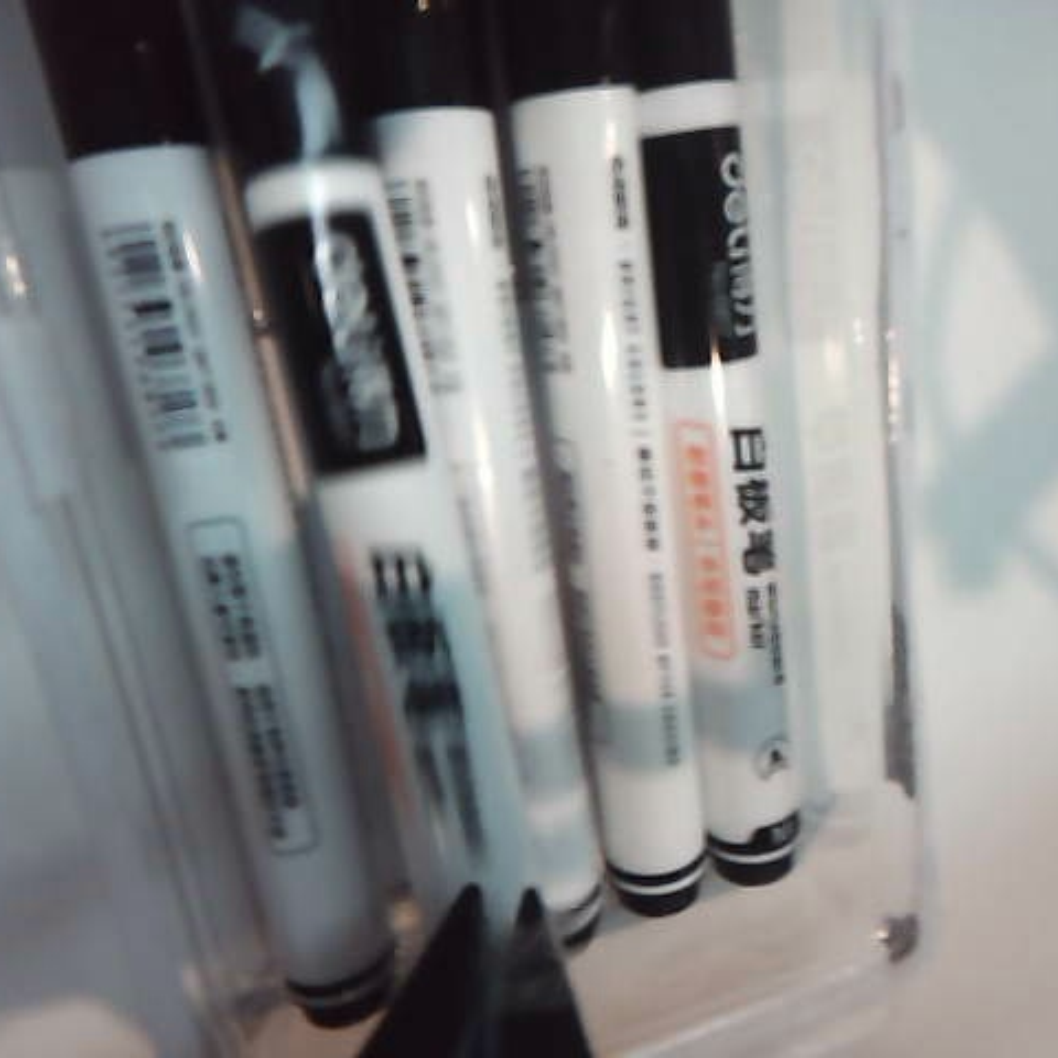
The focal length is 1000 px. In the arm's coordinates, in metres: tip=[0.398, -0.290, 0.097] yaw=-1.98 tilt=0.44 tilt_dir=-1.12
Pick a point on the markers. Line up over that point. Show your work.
Markers: at (642, 508)
Going straight down, the gripper lands at: (417, 729)
Offset right in the image ≈ 0.027 m
Offset up in the image ≈ 0.034 m
Image right, in the arm's axes = (cos(yaw), sin(yaw)) = (cos(-1.98), sin(-1.98)) = (-0.398, -0.917)
Image up, in the arm's axes = (-sin(yaw), cos(yaw)) = (0.917, -0.398)
Move = offset right × image right + offset up × image up = 0.027 × (-0.398, -0.917) + 0.034 × (0.917, -0.398) = (0.020, -0.038) m
Goal = tip + move = (0.398, -0.290) + (0.020, -0.038) = (0.418, -0.328) m
Distance to move = √(0.020² + (-0.038)²) = 0.043 m
Lined up to begin with (within 0.02 m)? 0.043 ≥ 0.02, so no
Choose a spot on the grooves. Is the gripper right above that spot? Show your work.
Grooves: at (858, 441)
Going straight down, the gripper lands at: (417, 729)
Offset right in the image ≈ 0.068 m
Offset up in the image ≈ 0.042 m
Image right, in the arm's axes = (cos(yaw), sin(yaw)) = (cos(-1.98), sin(-1.98)) = (-0.398, -0.917)
Image up, in the arm's axes = (-sin(yaw), cos(yaw)) = (0.917, -0.398)
Move = offset right × image right + offset up × image up = 0.068 × (-0.398, -0.917) + 0.042 × (0.917, -0.398) = (0.011, -0.079) m
Goal = tip + move = (0.398, -0.290) + (0.011, -0.079) = (0.409, -0.369) m
Distance to move = √(0.011² + (-0.079)²) = 0.080 m
Lined up (within 0.02 m)? 0.080 ≥ 0.02, so no
